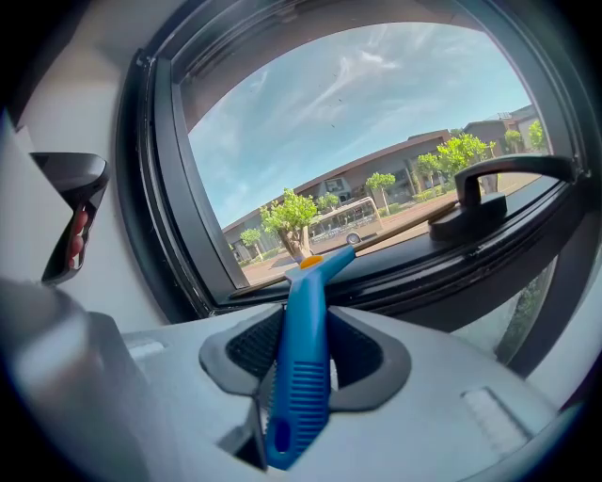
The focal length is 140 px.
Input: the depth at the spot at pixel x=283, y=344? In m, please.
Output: 0.081 meters
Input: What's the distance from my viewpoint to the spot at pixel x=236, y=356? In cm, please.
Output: 5.0 centimeters
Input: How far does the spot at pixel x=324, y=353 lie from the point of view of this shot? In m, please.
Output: 0.075 meters
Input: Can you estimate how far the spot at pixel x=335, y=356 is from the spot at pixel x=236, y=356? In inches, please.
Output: 2.6 inches
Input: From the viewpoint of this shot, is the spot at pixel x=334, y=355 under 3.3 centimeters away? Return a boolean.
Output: False
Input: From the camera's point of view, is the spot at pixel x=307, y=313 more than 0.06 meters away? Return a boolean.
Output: True
